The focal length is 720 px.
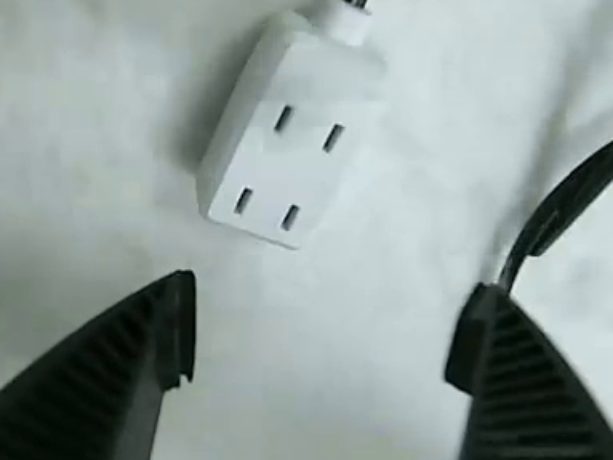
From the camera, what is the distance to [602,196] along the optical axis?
0.651ft

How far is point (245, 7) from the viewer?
16.2 cm

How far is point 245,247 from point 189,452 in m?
0.085

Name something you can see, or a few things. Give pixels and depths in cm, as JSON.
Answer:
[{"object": "socket", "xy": [277, 149], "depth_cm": 16.3}]

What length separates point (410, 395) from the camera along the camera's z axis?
0.235 metres

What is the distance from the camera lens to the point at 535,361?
10.8 centimetres

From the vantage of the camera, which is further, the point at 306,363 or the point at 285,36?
the point at 306,363

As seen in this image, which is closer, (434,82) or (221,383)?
(434,82)

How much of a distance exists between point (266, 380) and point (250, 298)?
33 mm

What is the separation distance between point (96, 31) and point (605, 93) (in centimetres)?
12.1

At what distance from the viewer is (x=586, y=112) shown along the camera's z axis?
184 millimetres

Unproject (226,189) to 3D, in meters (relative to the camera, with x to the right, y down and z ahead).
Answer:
(-0.018, -0.009, 0.166)

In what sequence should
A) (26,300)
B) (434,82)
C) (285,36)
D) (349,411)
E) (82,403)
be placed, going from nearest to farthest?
(82,403), (285,36), (434,82), (26,300), (349,411)

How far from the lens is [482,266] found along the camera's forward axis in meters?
0.209

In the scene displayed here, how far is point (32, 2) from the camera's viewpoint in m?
0.158

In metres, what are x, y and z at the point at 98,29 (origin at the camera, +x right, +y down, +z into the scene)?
(-0.048, -0.046, 0.162)

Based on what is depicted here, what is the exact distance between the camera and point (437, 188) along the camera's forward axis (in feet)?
0.635

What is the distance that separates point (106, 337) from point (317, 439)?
147 millimetres
